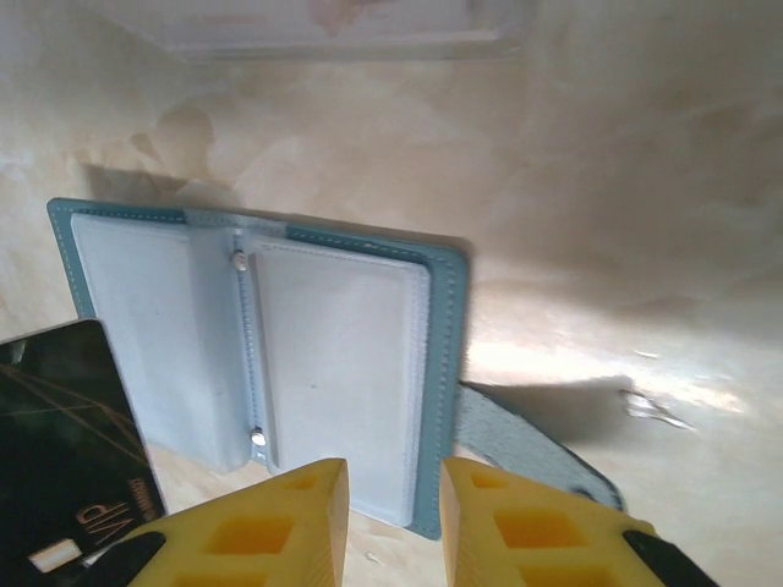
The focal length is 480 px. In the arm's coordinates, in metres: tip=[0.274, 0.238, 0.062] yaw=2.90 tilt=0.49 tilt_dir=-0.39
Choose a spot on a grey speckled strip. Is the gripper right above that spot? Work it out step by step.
Grey speckled strip: at (498, 434)
Spot straight below the gripper: (480, 361)
Offset right in the picture ≈ 0.009 m
Offset up in the picture ≈ -0.019 m
Picture right, in the arm's axes = (cos(yaw), sin(yaw)) = (cos(2.90), sin(2.90)) = (-0.971, 0.239)
Picture up, in the arm's axes = (-sin(yaw), cos(yaw)) = (-0.239, -0.971)
Move = offset right × picture right + offset up × picture up = 0.009 × (-0.971, 0.239) + (-0.019) × (-0.239, -0.971) = (-0.004, 0.021) m
New position = tip + move = (0.274, 0.238) + (-0.004, 0.021) = (0.270, 0.259) m
Distance to move = √((-0.004)² + 0.021²) = 0.021 m
Lined up (within 0.02 m)? 0.021 ≥ 0.02, so no
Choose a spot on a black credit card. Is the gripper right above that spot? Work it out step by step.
Black credit card: at (77, 479)
Spot straight below the gripper: (480, 361)
Offset right in the picture ≈ -0.077 m
Offset up in the picture ≈ -0.017 m
Picture right, in the arm's axes = (cos(yaw), sin(yaw)) = (cos(2.90), sin(2.90)) = (-0.971, 0.239)
Picture up, in the arm's axes = (-sin(yaw), cos(yaw)) = (-0.239, -0.971)
Move = offset right × picture right + offset up × picture up = -0.077 × (-0.971, 0.239) + (-0.017) × (-0.239, -0.971) = (0.079, -0.002) m
New position = tip + move = (0.274, 0.238) + (0.079, -0.002) = (0.353, 0.236) m
Distance to move = √(0.079² + (-0.002)²) = 0.079 m
Lined up (within 0.02 m)? 0.079 ≥ 0.02, so no
